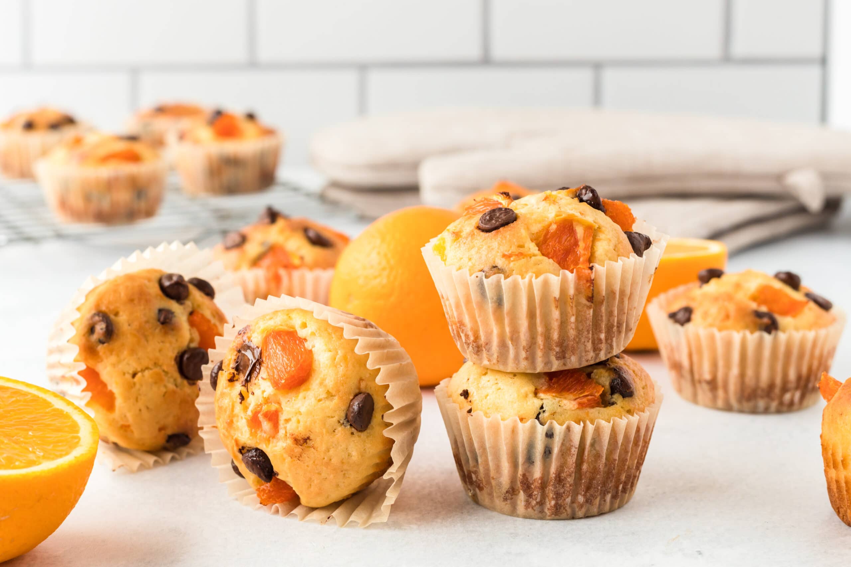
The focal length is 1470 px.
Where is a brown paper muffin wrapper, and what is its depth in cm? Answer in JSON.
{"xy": [546, 311], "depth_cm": 43.4}
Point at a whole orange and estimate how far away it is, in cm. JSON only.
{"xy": [400, 288], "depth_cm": 53.9}
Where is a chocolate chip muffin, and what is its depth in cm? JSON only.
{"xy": [300, 411], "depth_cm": 43.3}
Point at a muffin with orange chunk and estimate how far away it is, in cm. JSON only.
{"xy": [544, 279], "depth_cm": 42.7}
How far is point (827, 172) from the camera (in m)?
0.826
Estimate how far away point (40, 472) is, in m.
0.405
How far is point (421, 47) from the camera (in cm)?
114.9
